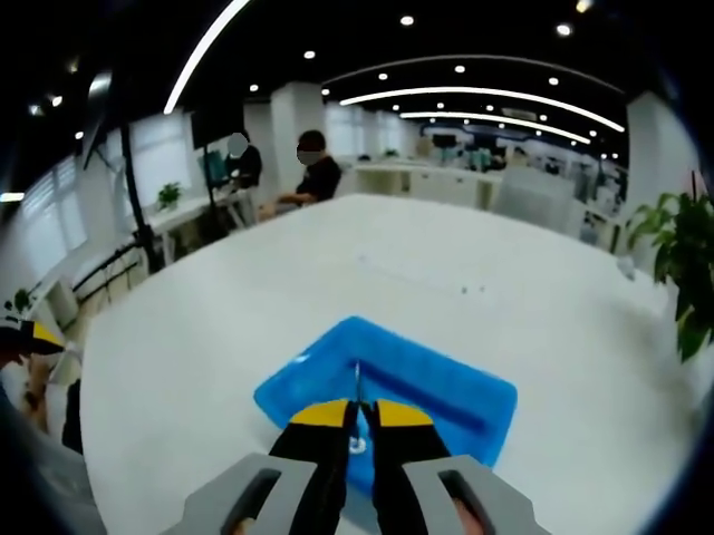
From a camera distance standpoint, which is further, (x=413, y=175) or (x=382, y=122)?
(x=382, y=122)

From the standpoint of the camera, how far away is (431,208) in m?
0.77

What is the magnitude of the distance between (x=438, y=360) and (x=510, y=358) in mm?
123

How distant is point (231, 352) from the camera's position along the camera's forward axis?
0.842ft

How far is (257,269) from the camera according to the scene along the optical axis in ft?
1.47

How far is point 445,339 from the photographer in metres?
0.26

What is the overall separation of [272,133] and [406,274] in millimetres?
4418

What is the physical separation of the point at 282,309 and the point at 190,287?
0.845 ft

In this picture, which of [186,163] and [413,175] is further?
[186,163]

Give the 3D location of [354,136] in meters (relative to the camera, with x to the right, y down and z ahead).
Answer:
(-0.139, -3.226, 4.461)

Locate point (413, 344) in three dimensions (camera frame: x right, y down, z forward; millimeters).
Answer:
(44, 51, 189)

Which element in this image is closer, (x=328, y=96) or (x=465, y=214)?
(x=465, y=214)

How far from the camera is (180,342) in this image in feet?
0.87

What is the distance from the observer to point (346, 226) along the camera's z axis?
62.9cm

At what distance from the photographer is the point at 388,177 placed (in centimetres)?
327.3

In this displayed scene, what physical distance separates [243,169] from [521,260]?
2.32 meters

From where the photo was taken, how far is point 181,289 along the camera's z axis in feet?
1.31

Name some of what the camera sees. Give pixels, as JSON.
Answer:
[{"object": "tweezers", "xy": [359, 389]}]
